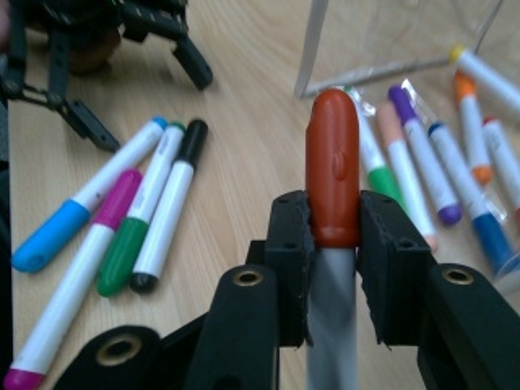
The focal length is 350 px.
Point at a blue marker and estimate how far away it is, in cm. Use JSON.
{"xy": [36, 251], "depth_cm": 20.1}
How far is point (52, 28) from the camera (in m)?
0.234
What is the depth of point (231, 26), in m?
0.370
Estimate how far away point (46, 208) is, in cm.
23.2
